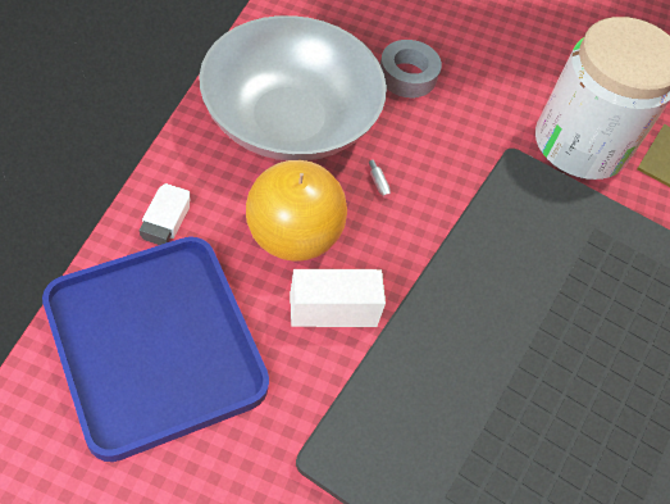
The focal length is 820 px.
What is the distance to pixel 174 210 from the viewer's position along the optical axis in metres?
0.638

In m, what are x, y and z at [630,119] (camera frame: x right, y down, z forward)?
(0.231, -0.103, 0.654)

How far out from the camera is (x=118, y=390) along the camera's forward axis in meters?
0.570

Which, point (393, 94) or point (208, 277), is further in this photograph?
point (393, 94)

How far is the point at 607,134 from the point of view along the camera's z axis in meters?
0.670

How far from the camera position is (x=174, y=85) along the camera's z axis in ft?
6.464

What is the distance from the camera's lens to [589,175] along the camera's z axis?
0.714 meters

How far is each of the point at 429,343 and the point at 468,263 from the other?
3.10 inches

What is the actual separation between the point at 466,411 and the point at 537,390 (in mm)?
55

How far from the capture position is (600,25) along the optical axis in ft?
2.164

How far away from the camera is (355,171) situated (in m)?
0.700

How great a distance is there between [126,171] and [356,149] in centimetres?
121.2

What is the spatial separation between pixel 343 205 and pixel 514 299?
5.89 inches

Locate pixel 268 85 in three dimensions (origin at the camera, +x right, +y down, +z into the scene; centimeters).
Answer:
(-6.0, -15.0, 73.4)

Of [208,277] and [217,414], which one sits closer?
[217,414]

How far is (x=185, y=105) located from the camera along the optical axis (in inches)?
28.20

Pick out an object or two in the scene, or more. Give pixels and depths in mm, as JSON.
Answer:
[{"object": "bowl", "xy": [292, 87], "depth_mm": 737}, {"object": "block", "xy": [337, 298], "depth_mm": 588}, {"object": "laptop", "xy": [580, 411], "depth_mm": 595}]
